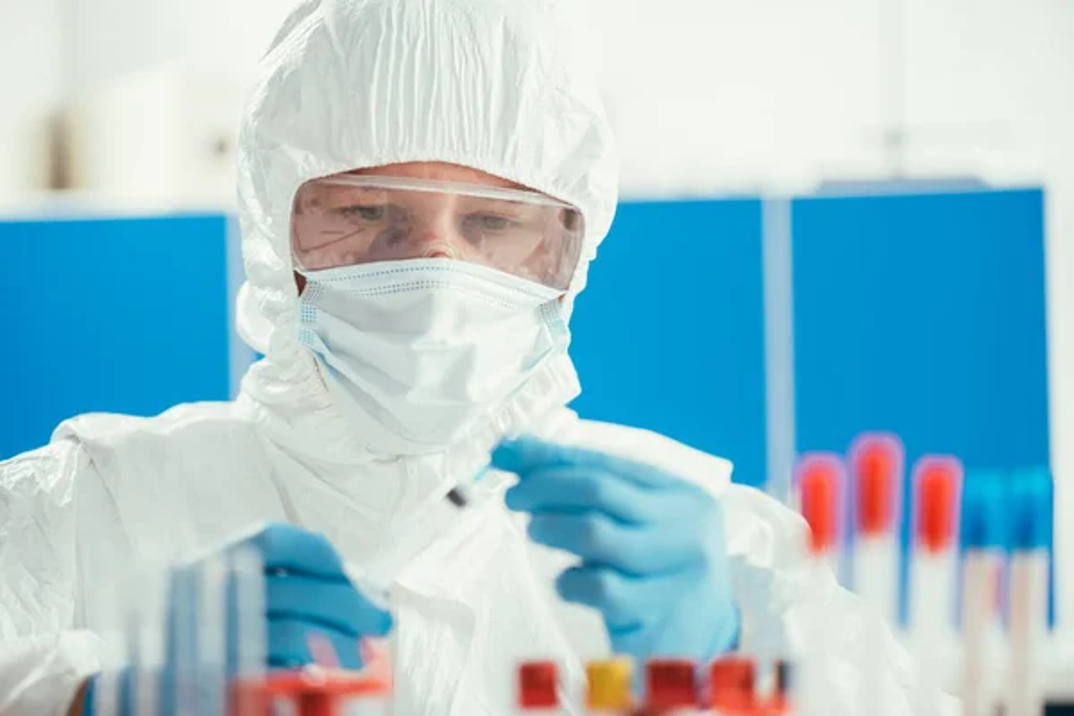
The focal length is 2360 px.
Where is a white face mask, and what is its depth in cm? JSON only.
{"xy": [425, 346], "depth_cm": 123.3}
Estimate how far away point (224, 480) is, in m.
1.292
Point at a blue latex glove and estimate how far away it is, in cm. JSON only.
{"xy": [630, 546], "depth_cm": 100.2}
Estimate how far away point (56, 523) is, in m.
1.245
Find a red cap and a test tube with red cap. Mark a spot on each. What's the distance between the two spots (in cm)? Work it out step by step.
Red cap: at (820, 498), depth ≈ 88.8 cm
Test tube with red cap: at (933, 566), depth ≈ 88.0 cm
Offset across the image ≈ 4.8 cm
Depth offset = 88.8 - 88.0 = 0.8 cm
Distance = sqrt(offset across the image^2 + depth offset^2) = sqrt(4.8^2 + 0.8^2) = 4.9 cm
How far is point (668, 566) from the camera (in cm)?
102.5
